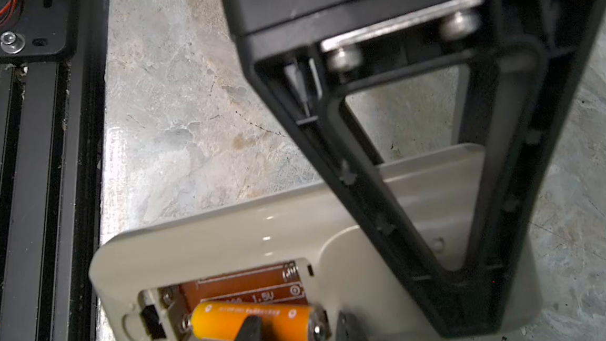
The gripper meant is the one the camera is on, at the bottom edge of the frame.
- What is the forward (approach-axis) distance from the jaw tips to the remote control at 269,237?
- 1.4 centimetres
